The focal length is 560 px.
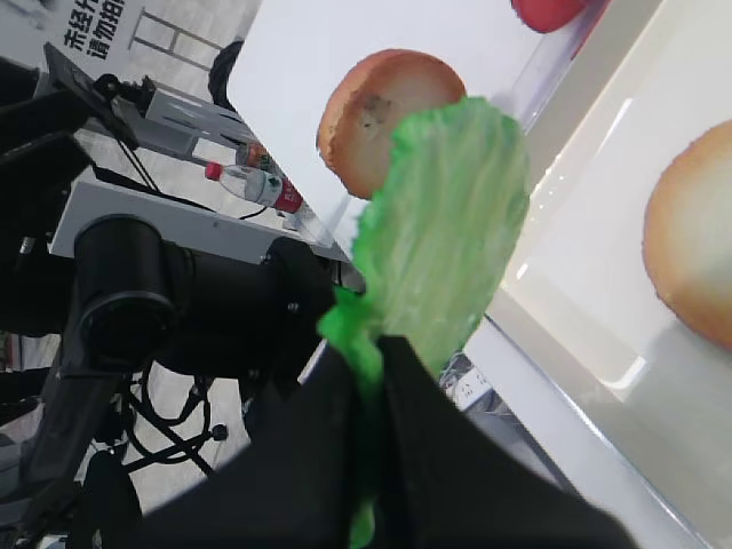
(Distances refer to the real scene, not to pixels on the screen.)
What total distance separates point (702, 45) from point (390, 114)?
0.513ft

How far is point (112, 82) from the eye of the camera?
107.2cm

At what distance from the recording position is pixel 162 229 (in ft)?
2.89

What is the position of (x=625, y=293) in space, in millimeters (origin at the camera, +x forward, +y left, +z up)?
(271, -123, -17)

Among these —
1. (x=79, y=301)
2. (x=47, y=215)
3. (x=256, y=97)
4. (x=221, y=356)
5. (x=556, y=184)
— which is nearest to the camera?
(x=556, y=184)

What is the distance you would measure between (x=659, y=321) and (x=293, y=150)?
1.207ft

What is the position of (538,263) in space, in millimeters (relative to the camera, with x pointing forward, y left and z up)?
(309, -93, -4)

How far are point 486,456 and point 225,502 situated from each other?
0.03 meters

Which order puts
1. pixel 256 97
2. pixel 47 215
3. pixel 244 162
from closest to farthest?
pixel 256 97, pixel 47 215, pixel 244 162

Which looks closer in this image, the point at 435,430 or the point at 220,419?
the point at 435,430

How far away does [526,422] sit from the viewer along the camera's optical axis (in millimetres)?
300

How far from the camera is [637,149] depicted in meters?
0.28

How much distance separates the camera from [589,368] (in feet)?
0.91

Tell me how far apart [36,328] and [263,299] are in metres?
0.69

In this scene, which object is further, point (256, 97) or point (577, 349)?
point (256, 97)

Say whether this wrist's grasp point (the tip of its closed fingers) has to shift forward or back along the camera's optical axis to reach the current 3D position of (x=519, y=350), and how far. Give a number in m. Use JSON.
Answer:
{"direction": "forward", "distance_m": 0.167}

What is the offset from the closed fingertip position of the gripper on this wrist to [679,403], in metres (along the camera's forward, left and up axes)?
(0.121, -0.135, -0.038)

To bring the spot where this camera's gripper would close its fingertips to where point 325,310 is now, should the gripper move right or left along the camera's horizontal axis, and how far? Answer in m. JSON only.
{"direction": "left", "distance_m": 0.035}

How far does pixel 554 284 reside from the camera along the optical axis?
0.30 metres

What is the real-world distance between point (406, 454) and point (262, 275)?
407mm

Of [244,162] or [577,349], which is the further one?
[244,162]

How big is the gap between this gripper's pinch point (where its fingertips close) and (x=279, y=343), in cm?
34.7

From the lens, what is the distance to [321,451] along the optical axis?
0.07 meters

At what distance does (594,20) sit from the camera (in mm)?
306

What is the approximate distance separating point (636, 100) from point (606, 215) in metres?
0.06

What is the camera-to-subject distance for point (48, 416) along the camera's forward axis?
0.42 m

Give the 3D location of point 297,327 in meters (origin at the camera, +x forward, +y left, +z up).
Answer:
(0.452, 0.058, -0.057)
